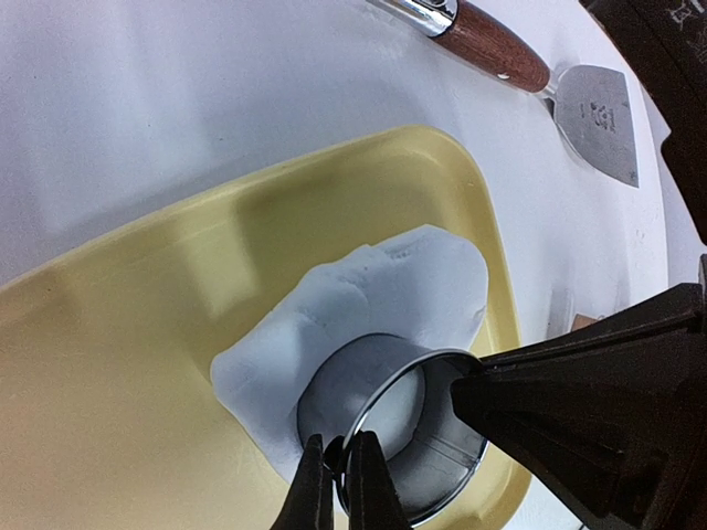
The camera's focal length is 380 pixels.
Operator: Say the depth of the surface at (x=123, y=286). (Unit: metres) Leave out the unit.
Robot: 0.090
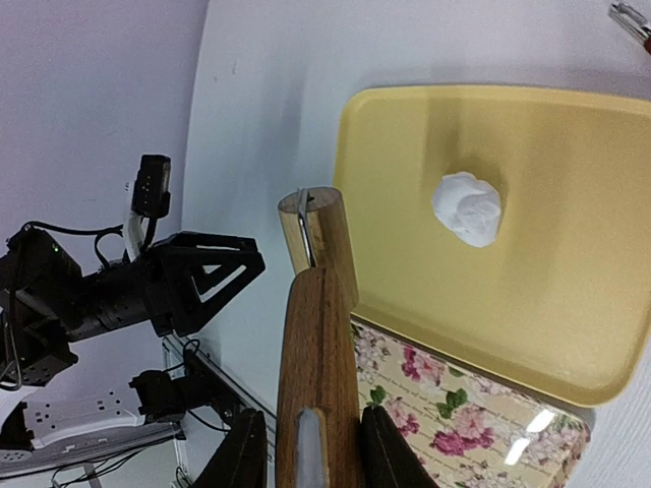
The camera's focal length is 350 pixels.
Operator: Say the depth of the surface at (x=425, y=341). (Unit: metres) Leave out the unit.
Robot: 0.295
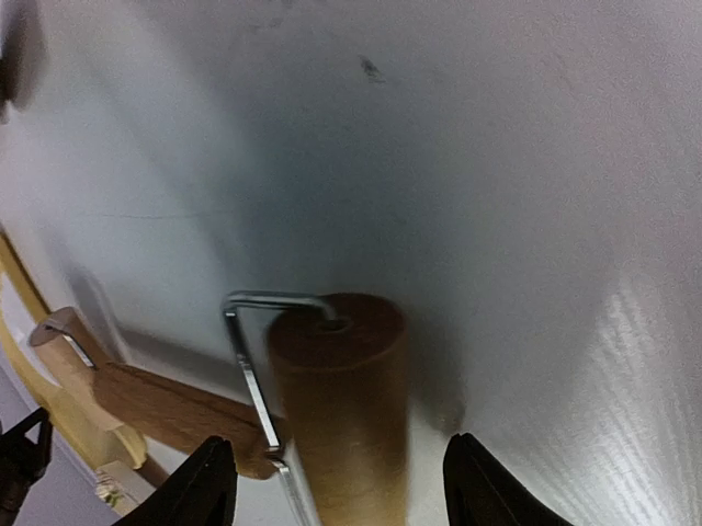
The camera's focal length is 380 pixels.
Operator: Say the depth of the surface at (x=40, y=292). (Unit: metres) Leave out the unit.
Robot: 0.217
